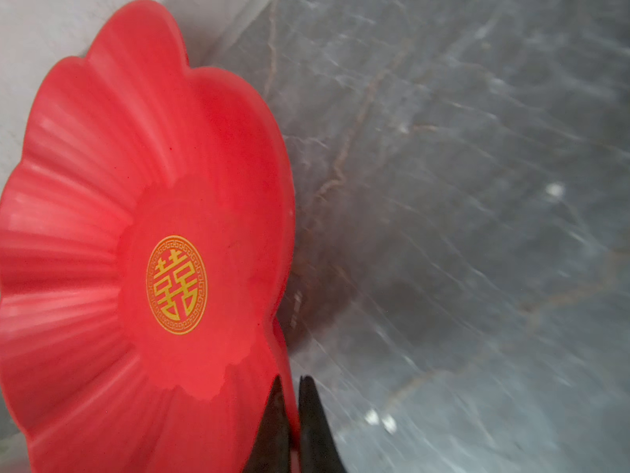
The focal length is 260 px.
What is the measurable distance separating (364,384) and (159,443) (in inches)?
5.16

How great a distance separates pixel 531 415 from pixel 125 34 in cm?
24.3

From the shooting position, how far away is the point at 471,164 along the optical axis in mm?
110

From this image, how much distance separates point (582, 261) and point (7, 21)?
275mm

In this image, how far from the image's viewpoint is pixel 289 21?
0.147 m

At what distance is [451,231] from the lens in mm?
111

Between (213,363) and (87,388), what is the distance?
98 millimetres

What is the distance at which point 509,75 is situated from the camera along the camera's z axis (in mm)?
106

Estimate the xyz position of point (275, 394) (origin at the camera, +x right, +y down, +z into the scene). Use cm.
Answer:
(-1.1, 4.2, 7.4)

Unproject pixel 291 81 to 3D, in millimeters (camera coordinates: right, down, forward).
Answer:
(-14, -79, 145)

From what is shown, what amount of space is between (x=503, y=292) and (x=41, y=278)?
0.880ft

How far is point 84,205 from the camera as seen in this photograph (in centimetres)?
17.8

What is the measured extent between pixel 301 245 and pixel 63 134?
0.172m

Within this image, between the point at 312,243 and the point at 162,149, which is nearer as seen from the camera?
the point at 312,243

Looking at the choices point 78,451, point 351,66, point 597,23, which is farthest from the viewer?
point 78,451

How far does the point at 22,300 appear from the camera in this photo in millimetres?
168

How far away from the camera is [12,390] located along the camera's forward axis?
0.156 meters

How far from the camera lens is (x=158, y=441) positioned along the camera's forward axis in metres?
0.154

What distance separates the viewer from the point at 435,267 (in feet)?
0.370

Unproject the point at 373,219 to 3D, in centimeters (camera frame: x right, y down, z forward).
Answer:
(2.7, -0.7, 12.4)

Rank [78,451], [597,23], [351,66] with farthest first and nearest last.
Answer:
[78,451] → [351,66] → [597,23]

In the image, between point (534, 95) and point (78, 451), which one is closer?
point (534, 95)

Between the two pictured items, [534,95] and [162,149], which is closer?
[534,95]
